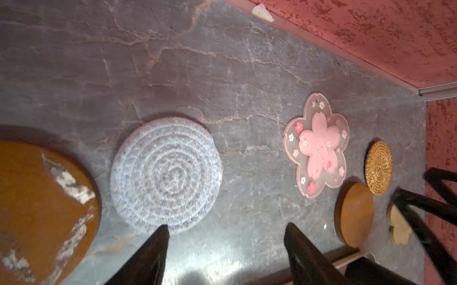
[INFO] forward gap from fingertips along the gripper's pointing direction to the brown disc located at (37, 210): 18 millimetres.
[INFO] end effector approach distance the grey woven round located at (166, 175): 64 millimetres.
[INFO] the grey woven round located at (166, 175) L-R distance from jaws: Left 59 millimetres.
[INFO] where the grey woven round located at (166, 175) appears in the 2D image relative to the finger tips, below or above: Above.
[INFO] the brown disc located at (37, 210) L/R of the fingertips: Left.
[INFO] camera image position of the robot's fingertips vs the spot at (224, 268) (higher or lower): Higher.
